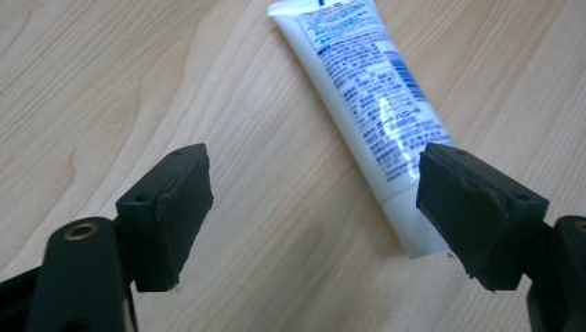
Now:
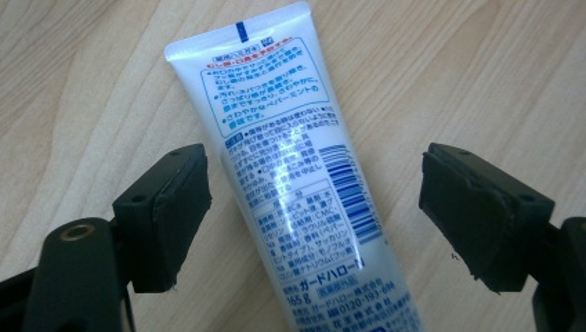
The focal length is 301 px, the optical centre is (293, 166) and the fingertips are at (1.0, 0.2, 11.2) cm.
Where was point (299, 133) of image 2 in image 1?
[369, 43]
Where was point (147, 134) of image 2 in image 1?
[250, 66]
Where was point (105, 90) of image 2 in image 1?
[222, 38]
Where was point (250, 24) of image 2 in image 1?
out of view
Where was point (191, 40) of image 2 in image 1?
[286, 3]
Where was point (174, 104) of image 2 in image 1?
[270, 47]
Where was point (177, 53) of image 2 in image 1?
[276, 10]
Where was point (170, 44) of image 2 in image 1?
[272, 5]
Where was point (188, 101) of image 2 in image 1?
[281, 44]
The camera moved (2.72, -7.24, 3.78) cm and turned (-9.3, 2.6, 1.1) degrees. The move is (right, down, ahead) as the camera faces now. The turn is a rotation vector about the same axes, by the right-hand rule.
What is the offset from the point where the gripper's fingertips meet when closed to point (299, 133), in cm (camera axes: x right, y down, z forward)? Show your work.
Same point in image 1: (369, 43)
Lens distortion: small
Corrected for the turn = (369, 43) rotated by (9.3, -2.6, -1.1) degrees = (357, -18)
Disparity in y = -18 - 133 = -151 px
Pixels from centre = -18 - 166 = -184 px
Depth = (focal length * move down - pixels from centre * move ahead) / disparity = (301 * (-7.24) - (-184) * 3.78) / (-151) = (-2179.24 - (-695.52)) / (-151) = -1483.72 / (-151) = 9.8 cm
Right of the camera = (x - centre x) * depth / focal length = (299 - 293) * 9.8 / 301 = 0.2 cm
Down from the camera = (y - centre y) * depth / focal length = (133 - 166) * 9.8 / 301 = -1.1 cm
Offset = (right, down, depth) - fingertips = (0.2, -1.1, 9.8) - (1.0, 0.2, 11.2) = (-0.8, -1.3, -1.4) cm
Between the fingers? maybe
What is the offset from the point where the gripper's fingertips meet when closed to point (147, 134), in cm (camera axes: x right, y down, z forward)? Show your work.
Same point in image 1: (250, 66)
Lens distortion: small
Corrected for the turn = (250, 66) rotated by (9.3, -2.6, -1.1) degrees = (230, 8)
Disparity in y = 8 - 134 = -126 px
Pixels from centre = 8 - 166 = -158 px
Depth = (focal length * move down - pixels from centre * move ahead) / disparity = (301 * (-7.24) - (-158) * 3.78) / (-126) = (-2179.24 - (-597.24)) / (-126) = -1582 / (-126) = 12.6 cm
Right of the camera = (x - centre x) * depth / focal length = (147 - 293) * 12.6 / 301 = -6.1 cm
Down from the camera = (y - centre y) * depth / focal length = (134 - 166) * 12.6 / 301 = -1.3 cm
Offset = (right, down, depth) - fingertips = (-6.1, -1.3, 12.6) - (1.0, 0.2, 11.2) = (-7.1, -1.5, 1.4) cm
Between the fingers? no
